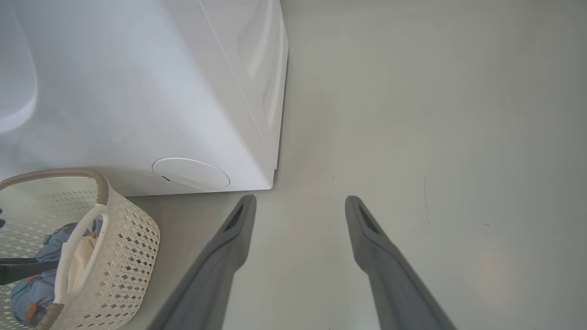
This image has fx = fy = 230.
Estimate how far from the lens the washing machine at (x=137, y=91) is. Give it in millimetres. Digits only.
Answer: 189
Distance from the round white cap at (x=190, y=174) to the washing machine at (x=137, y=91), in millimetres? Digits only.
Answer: 152
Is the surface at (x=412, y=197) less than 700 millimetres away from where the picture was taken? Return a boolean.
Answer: True
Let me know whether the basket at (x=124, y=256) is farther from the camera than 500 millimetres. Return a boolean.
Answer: False
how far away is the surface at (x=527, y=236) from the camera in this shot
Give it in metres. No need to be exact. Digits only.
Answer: 0.27
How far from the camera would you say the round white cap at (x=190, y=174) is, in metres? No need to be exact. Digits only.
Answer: 0.32
